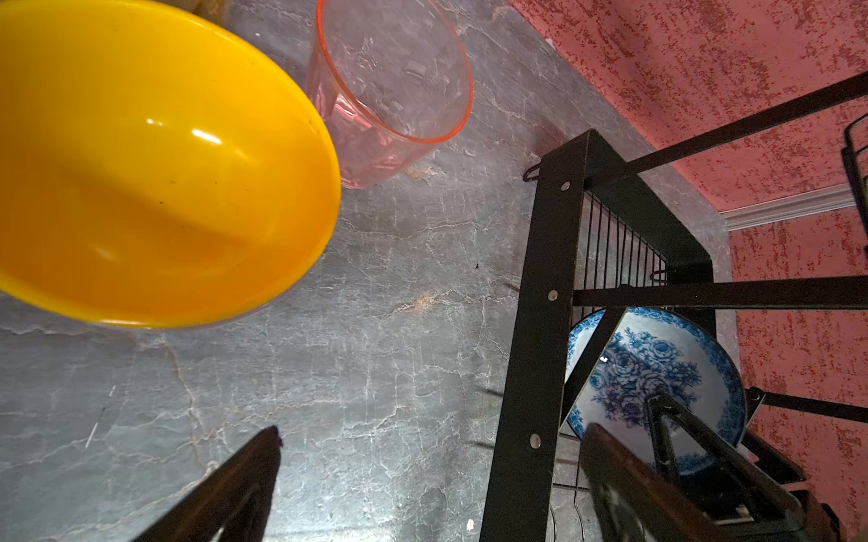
- remaining stroke from the jaw tips to the yellow bowl near (170, 177): 8.8 cm
- range to the blue-white bowl near (661, 354) from gripper tips: 24.4 cm
- side shift to align with the yellow bowl near (170, 177): 12.2 cm to the left
- Image up/down needed from the tool axis for the yellow bowl near (170, 177): Up
